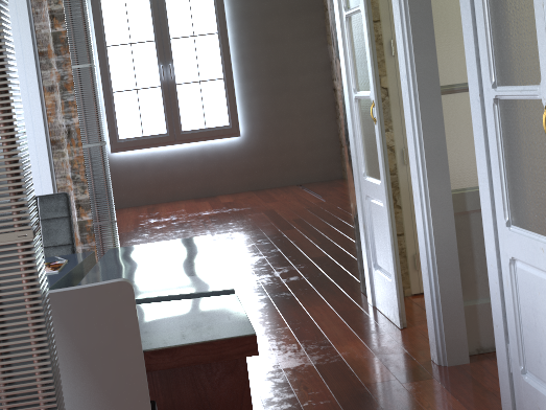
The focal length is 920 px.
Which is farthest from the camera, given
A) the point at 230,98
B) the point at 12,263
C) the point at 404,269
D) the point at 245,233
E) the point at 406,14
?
the point at 230,98

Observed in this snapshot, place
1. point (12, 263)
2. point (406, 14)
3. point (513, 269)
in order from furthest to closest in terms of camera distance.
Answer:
point (406, 14) → point (513, 269) → point (12, 263)

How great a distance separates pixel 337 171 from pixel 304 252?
15.3 feet

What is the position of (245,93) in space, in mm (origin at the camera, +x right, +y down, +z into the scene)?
(-333, -1362, 11257)

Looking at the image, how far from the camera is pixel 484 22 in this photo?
9.76ft

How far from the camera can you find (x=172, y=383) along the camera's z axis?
2838 mm

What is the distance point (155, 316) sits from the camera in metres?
2.69

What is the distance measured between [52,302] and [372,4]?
11.7 ft

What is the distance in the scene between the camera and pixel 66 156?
15.1ft

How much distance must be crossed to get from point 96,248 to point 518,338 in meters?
2.33

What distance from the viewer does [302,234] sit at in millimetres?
7754

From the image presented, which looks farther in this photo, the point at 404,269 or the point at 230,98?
the point at 230,98

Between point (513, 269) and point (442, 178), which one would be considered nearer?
point (513, 269)

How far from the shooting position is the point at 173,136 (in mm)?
11069

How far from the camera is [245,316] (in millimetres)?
2569

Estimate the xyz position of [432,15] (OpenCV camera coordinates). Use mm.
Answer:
(680, -809, 3943)

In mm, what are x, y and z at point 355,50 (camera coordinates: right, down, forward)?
(429, -803, 4806)

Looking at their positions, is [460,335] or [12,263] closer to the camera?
[12,263]

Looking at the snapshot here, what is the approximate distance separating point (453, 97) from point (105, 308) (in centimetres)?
244

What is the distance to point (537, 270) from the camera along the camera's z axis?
2905mm

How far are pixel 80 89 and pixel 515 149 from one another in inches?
94.5

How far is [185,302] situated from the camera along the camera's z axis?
2818mm

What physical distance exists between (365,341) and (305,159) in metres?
7.05
